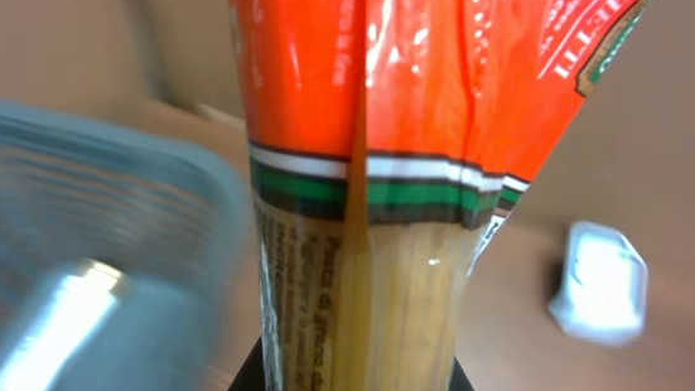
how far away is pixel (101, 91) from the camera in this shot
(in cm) 68.4
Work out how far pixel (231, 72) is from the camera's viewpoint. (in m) 0.689
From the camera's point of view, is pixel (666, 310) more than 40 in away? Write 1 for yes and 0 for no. 0
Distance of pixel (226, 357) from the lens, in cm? 51.5
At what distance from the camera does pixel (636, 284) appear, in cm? 57.2
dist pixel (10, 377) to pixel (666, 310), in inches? 35.2
